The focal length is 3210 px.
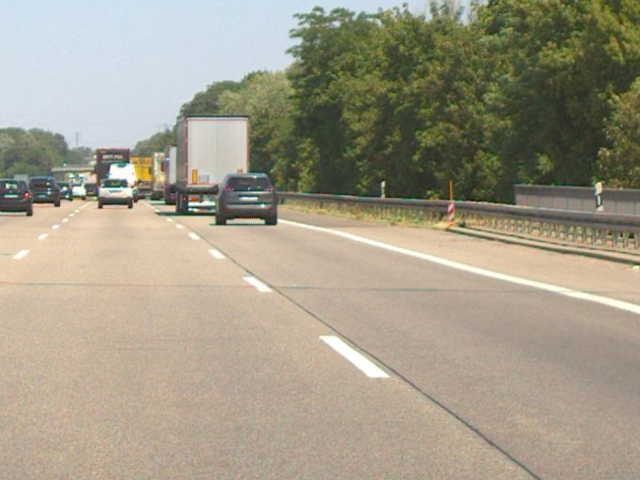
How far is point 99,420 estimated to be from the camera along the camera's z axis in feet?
64.8

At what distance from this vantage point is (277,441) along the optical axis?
18.5 metres

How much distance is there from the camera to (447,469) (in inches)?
662

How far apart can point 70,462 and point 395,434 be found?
249cm

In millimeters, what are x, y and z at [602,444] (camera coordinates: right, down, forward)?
(1579, 1144, 18150)

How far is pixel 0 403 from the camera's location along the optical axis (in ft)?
69.8

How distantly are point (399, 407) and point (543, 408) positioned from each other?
3.03ft

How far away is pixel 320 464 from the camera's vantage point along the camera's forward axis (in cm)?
1696

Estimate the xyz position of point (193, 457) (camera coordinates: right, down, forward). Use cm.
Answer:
(-68, 117, 1738)

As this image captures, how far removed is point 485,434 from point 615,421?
1.32 m

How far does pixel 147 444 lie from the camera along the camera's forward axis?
1808cm

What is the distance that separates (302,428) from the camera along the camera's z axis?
1925 cm

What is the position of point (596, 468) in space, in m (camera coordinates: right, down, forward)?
(1.45, 1.19, 16.95)

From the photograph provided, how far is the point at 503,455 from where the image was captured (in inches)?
692

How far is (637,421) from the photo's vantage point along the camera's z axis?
19980mm
